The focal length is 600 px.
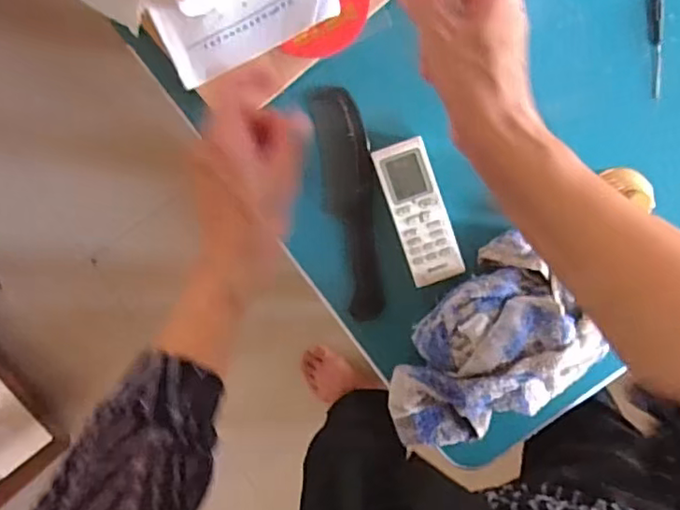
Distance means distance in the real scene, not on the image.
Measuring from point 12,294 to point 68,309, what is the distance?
12.5cm

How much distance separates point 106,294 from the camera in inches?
48.66

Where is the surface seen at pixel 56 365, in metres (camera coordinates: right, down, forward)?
(-0.563, 0.220, 1.221)

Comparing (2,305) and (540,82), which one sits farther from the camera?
(2,305)

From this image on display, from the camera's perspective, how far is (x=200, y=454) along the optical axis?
0.36 metres

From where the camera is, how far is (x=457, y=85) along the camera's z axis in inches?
13.25

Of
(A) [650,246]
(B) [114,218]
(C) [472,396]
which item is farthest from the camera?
(B) [114,218]

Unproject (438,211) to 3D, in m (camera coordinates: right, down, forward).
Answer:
(0.084, -0.037, 0.513)

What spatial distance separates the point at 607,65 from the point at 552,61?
4.6 centimetres

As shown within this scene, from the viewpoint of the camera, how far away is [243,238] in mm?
368

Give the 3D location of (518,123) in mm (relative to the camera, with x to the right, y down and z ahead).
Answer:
(96, -70, 322)

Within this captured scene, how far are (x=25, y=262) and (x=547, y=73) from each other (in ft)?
3.56

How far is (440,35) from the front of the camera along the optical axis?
33.8 centimetres

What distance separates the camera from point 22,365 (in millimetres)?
1207

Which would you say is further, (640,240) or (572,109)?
(572,109)

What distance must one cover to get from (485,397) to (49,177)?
1017 mm

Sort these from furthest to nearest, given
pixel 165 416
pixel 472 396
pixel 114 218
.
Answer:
pixel 114 218
pixel 472 396
pixel 165 416

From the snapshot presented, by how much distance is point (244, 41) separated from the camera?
49.6cm

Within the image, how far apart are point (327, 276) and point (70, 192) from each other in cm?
85.3

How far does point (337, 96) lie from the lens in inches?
20.69

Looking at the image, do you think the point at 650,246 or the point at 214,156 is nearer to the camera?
the point at 650,246

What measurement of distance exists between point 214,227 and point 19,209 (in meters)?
1.01

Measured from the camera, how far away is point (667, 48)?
0.50m
